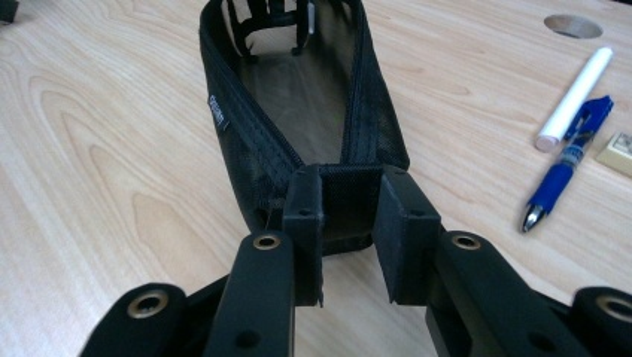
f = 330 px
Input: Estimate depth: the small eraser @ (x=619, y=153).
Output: 7.5 inches.
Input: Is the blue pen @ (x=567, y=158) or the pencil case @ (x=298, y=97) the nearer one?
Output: The blue pen.
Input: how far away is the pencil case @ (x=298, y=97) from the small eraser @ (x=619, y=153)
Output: 8.1 inches.
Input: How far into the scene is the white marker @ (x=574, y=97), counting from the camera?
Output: 8.9 inches.
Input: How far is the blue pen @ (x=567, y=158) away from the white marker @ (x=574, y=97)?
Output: 2.6 inches.
